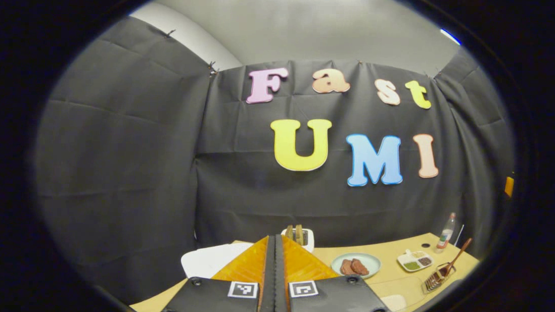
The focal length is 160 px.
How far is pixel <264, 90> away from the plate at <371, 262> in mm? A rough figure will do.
1310
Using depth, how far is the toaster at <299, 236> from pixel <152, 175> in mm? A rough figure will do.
820
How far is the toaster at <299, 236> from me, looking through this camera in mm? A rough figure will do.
525
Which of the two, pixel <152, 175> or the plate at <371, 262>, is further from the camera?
pixel <152, 175>
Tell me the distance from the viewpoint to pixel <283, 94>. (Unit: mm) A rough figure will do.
1026
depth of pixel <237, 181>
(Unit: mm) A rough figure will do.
944
